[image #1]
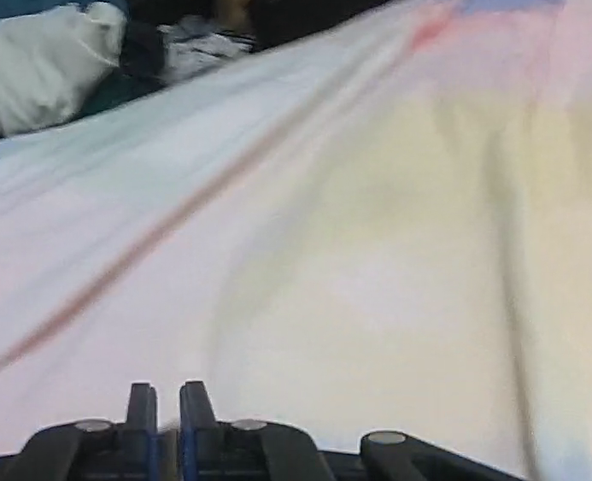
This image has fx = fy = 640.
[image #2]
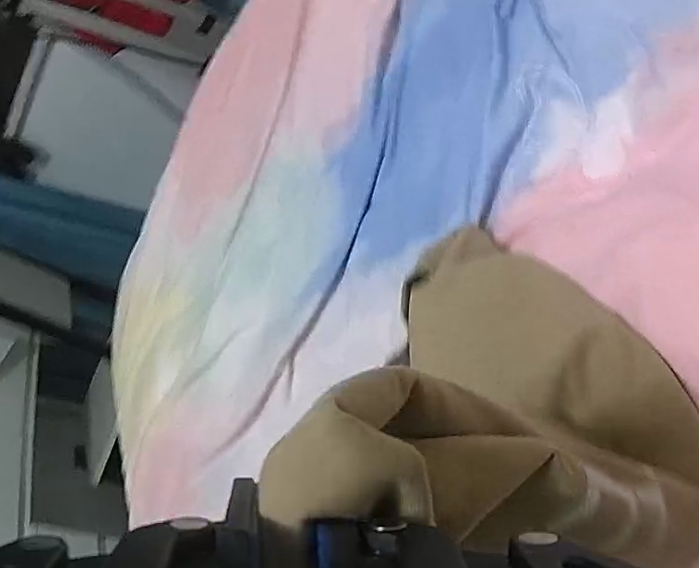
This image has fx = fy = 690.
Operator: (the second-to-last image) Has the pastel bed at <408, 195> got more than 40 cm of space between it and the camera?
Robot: nope
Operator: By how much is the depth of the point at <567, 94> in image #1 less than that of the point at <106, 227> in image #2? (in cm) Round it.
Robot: 159
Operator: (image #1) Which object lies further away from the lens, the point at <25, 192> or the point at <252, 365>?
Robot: point at <25, 192>
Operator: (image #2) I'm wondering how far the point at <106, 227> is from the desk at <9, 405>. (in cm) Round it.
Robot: 61
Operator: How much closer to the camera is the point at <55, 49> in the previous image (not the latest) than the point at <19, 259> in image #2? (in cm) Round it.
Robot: 76
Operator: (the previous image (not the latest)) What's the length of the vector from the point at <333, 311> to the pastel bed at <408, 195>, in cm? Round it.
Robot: 8
